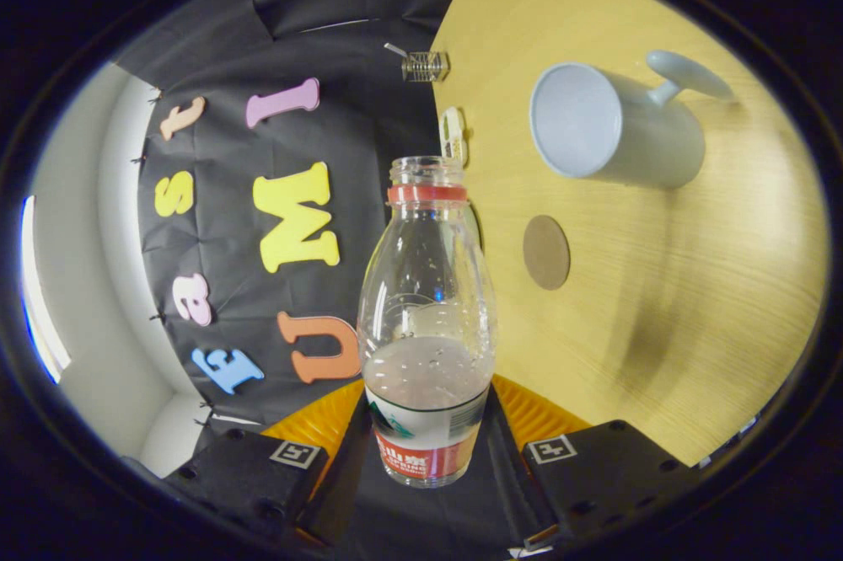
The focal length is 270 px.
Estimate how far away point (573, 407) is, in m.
0.27
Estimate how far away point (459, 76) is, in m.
0.44
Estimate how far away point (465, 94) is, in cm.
44.2
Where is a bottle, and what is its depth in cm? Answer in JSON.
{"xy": [425, 323], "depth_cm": 9.5}
